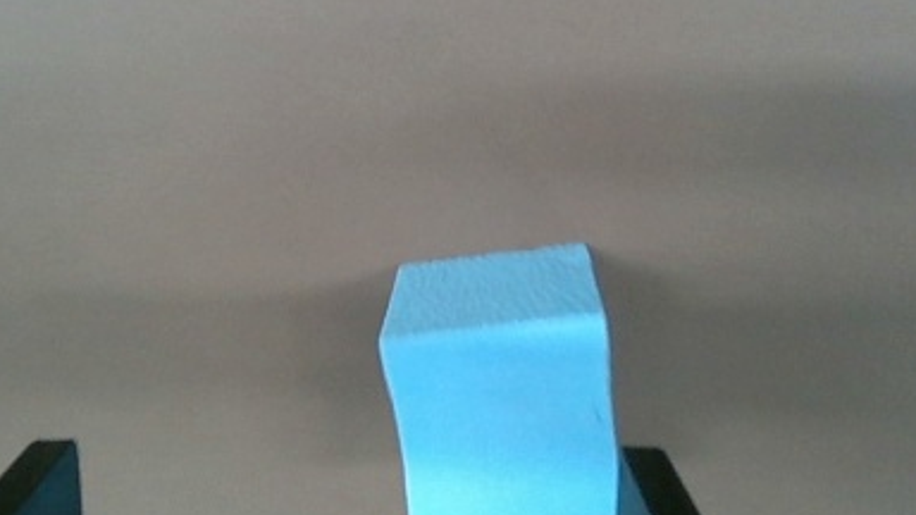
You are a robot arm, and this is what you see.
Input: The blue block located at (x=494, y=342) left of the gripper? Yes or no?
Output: no
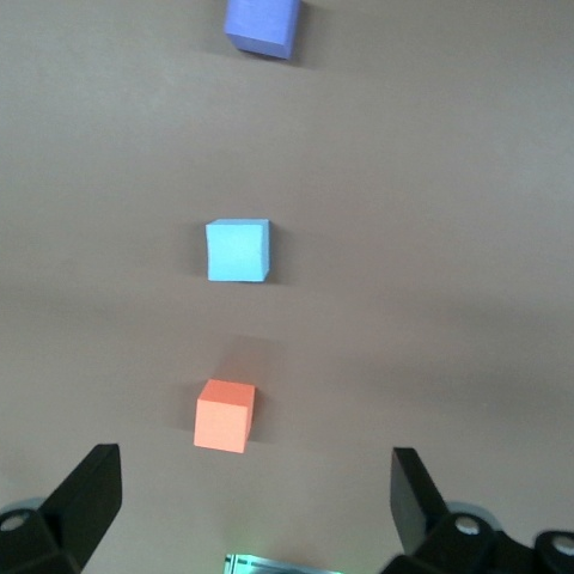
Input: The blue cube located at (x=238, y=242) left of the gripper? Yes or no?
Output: yes
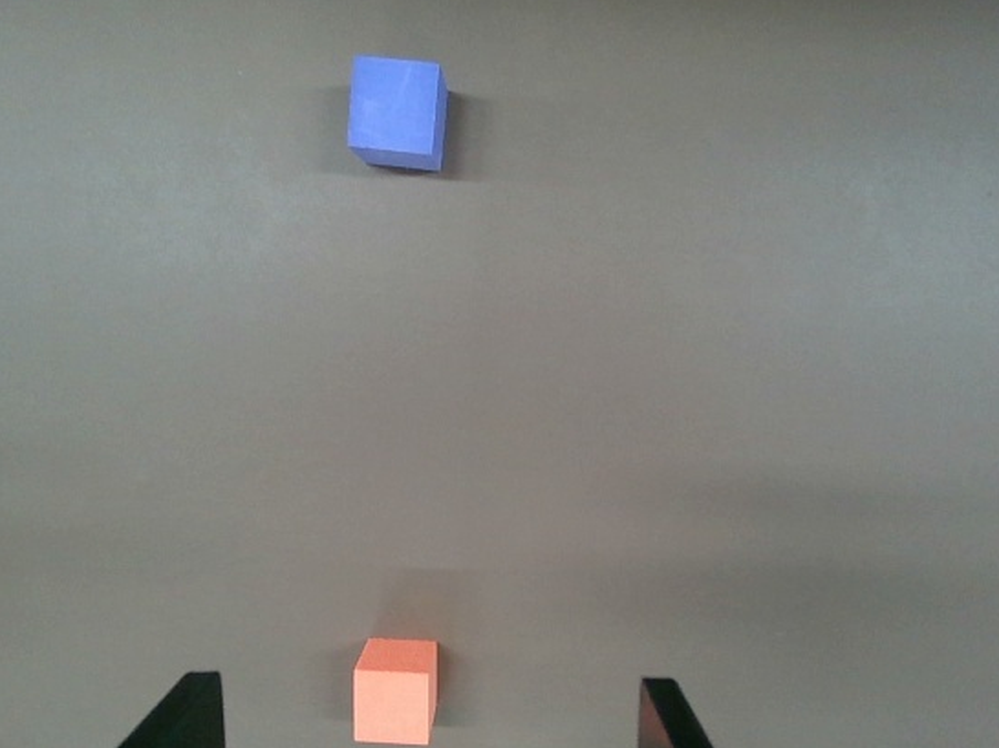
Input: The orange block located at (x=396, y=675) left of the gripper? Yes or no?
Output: yes
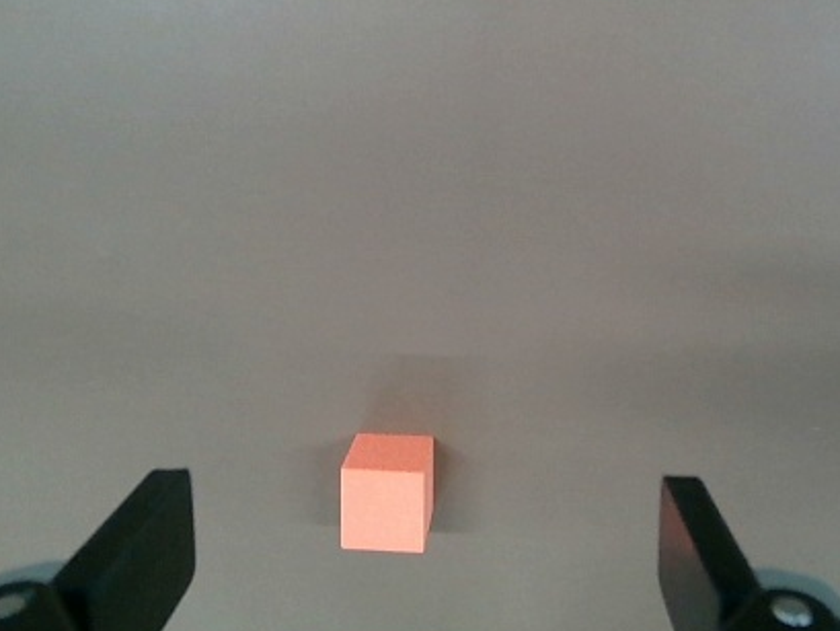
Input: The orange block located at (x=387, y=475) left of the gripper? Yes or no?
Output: yes
